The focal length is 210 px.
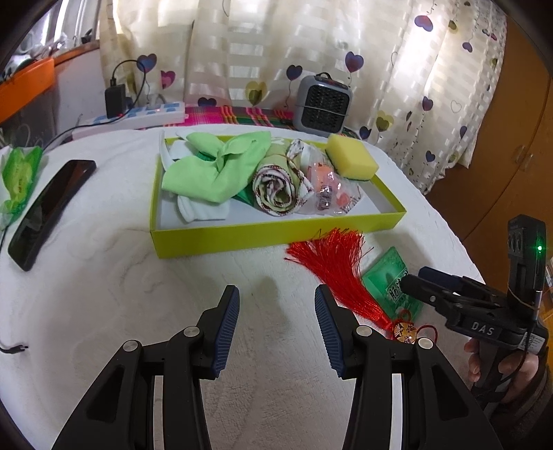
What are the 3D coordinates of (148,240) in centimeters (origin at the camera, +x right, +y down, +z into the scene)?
(-11.4, 0.5, 16.6)

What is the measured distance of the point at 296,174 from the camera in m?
0.204

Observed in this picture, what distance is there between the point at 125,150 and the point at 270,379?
0.338 metres

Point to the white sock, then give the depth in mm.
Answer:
(203,209), 174 mm

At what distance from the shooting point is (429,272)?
202 mm

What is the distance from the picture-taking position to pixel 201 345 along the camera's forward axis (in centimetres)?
7.1

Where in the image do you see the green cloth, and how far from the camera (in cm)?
[214,166], 18.0 cm

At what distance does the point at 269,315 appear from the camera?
0.154 m

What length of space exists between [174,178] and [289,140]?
6.23 inches

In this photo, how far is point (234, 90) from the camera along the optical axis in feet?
1.397

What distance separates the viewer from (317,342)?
147 mm

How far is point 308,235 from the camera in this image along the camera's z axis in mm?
196

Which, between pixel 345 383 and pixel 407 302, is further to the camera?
pixel 407 302

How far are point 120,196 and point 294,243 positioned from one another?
19.6 centimetres

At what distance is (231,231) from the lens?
0.156 m

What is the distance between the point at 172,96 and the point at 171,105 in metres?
0.067

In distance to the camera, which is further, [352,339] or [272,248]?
[272,248]

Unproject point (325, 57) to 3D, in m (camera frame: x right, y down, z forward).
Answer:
(0.126, -0.454, 0.393)
